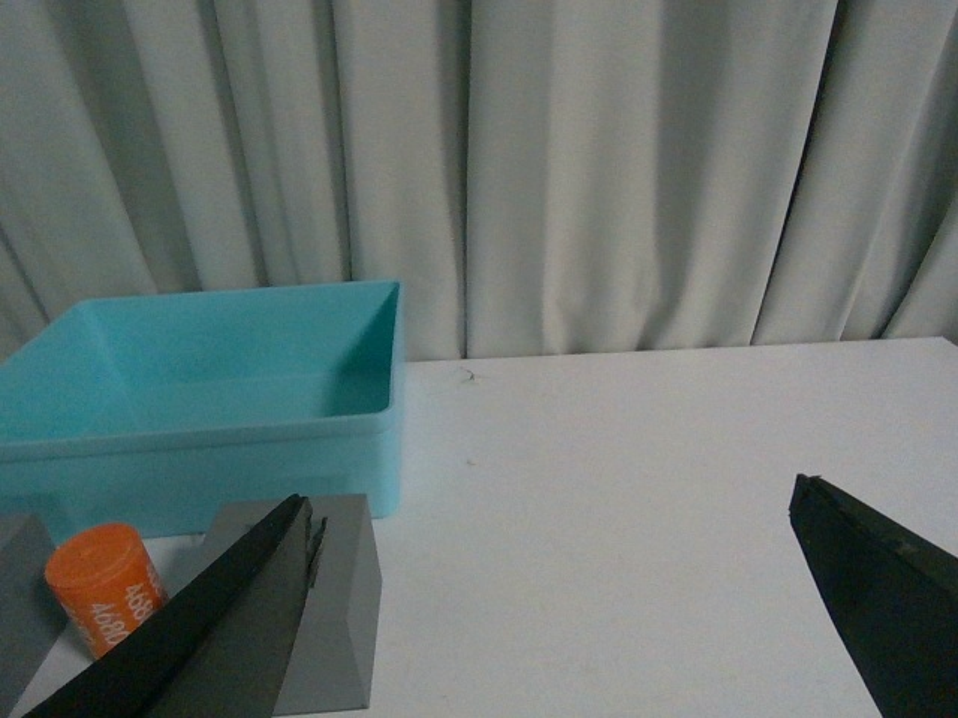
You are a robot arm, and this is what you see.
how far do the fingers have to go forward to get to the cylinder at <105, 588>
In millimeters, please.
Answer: 135 mm
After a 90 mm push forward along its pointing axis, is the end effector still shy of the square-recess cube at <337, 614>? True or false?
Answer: true
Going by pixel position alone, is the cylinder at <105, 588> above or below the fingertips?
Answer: below
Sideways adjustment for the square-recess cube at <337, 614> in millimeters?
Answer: left: 78 mm
